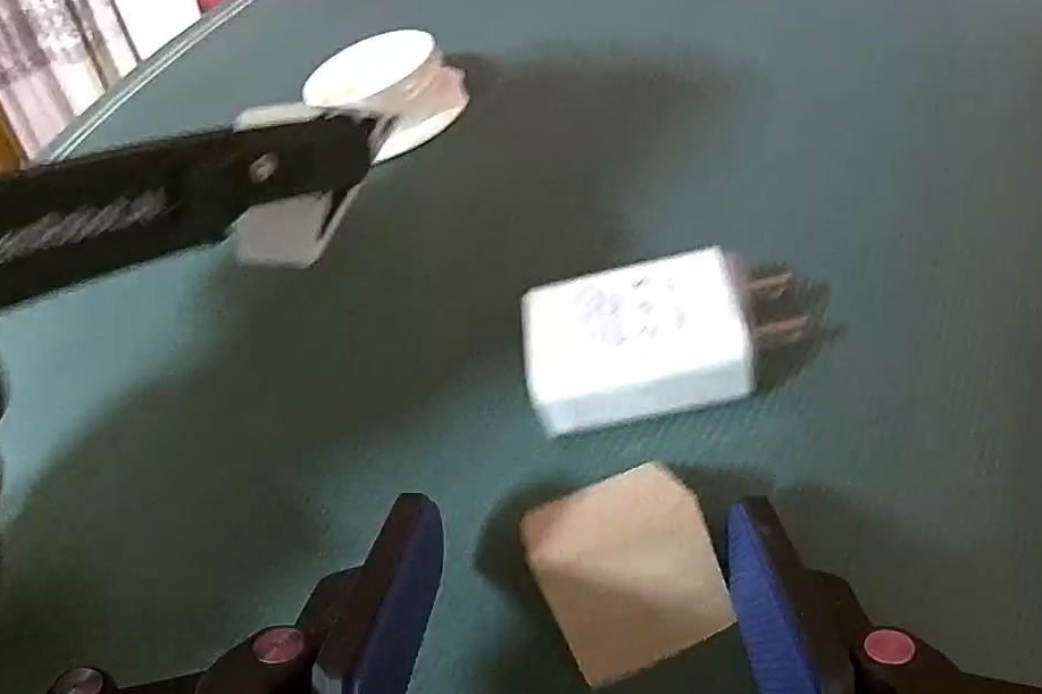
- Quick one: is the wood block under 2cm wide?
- No.
